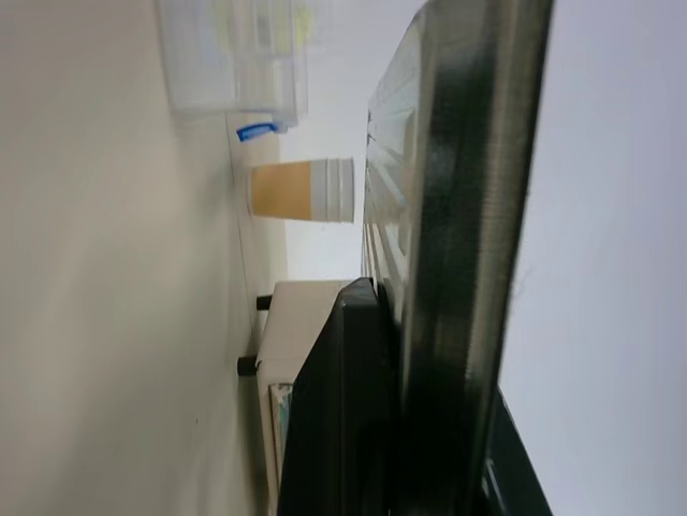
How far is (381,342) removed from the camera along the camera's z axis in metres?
0.068

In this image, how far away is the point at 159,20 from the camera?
16.8cm

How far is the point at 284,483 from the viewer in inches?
2.27

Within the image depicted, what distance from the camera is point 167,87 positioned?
0.576ft
